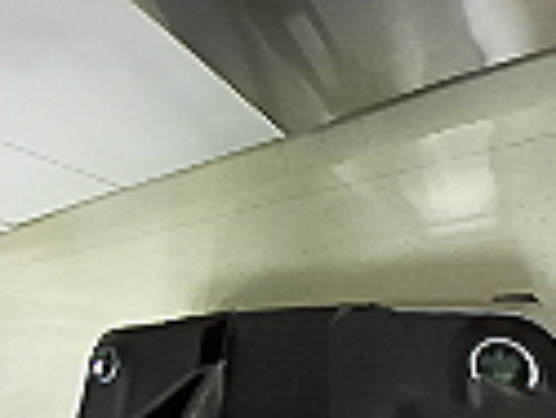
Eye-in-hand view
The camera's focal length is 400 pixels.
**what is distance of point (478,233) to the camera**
0.653 m

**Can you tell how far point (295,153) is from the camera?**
0.879 m

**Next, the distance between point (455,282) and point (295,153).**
0.421 m

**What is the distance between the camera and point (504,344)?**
0.352 m

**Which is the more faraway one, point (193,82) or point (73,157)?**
point (73,157)

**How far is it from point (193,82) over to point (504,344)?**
0.543 m

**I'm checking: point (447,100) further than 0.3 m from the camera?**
yes

